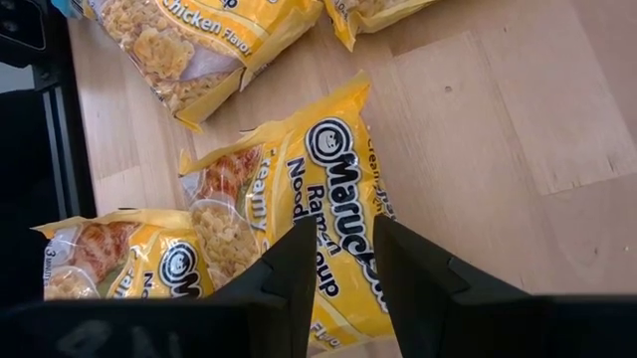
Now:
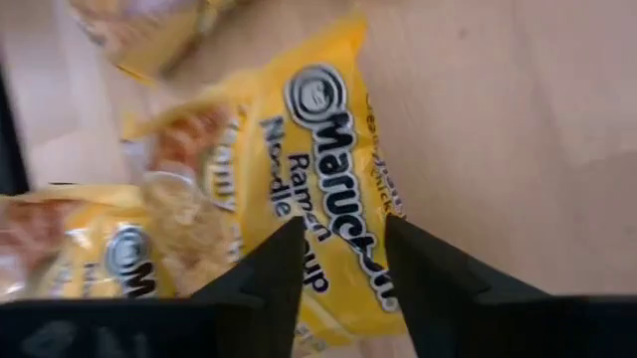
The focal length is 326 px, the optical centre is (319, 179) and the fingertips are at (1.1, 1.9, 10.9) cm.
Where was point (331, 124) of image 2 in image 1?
[341, 163]
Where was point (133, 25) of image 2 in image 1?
[191, 88]
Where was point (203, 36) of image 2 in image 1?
[239, 92]
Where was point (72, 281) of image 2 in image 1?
[133, 288]
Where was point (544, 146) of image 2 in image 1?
[520, 181]
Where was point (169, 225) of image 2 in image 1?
[213, 241]
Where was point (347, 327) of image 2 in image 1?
[355, 326]
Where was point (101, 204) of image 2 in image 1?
[158, 225]
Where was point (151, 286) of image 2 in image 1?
[196, 293]
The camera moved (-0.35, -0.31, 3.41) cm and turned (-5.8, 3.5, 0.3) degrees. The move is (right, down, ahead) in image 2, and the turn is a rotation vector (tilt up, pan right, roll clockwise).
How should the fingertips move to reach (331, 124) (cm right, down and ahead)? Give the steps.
Match in image 1: (341, 163)
Lens distortion: small
Corrected for the turn = (341, 163) rotated by (5.8, -3.5, -0.3) degrees = (321, 130)
Disparity in x = 321 - 331 = -10 px
Pixels from centre = 321 - 319 = 2 px
Depth = (focal length * move right - pixels from centre * move ahead) / disparity = (326 * (-0.35) - 2 * 3.41) / (-10) = (-114.1 - 6.82) / (-10) = -120.92 / (-10) = 12.1 cm
Right of the camera = (x - centre x) * depth / focal length = (331 - 319) * 12.1 / 326 = 0.4 cm
Down from the camera = (y - centre y) * depth / focal length = (124 - 179) * 12.1 / 326 = -2.0 cm
From the fingertips = (right, down, depth) - fingertips = (0.4, -2.0, 12.1) - (1.1, 1.9, 10.9) = (-0.7, -3.9, 1.2) cm
Would the fingertips close on that exact spot? no
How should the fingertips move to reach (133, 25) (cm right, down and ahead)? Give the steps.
Match in image 1: (191, 88)
Lens distortion: small
Corrected for the turn = (191, 88) rotated by (5.8, -3.5, -0.3) degrees = (162, 49)
Disparity in x = 162 - 133 = 29 px
Pixels from centre = 162 - 319 = -157 px
Depth = (focal length * move right - pixels from centre * move ahead) / disparity = (326 * (-0.35) - (-157) * 3.41) / 29 = (-114.1 - (-535.37)) / 29 = 421.27 / 29 = 14.5 cm
Right of the camera = (x - centre x) * depth / focal length = (133 - 319) * 14.5 / 326 = -8.3 cm
Down from the camera = (y - centre y) * depth / focal length = (25 - 179) * 14.5 / 326 = -6.8 cm
From the fingertips = (right, down, depth) - fingertips = (-8.3, -6.8, 14.5) - (1.1, 1.9, 10.9) = (-9.4, -8.7, 3.6) cm
Would the fingertips close on that exact spot? no
